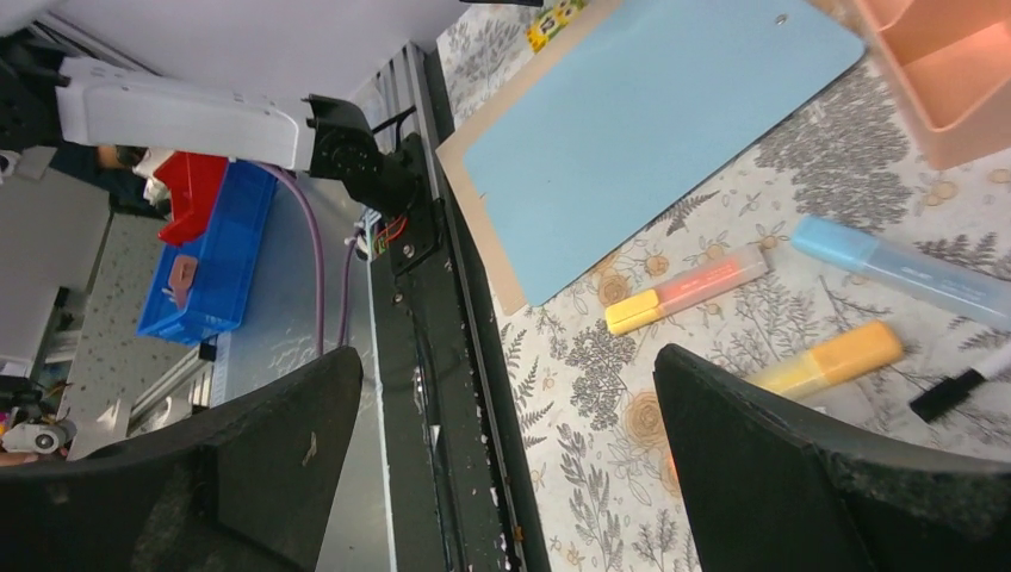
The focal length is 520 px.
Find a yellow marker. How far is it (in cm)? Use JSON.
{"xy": [857, 352], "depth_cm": 28.2}
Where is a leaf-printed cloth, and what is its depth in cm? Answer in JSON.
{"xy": [837, 167], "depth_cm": 33.9}
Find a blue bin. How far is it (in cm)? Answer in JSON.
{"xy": [225, 249], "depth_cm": 80.8}
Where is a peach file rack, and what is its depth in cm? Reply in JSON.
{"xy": [942, 38], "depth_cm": 31.5}
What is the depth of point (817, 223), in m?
0.319
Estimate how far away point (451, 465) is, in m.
0.453
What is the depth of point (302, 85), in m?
0.805
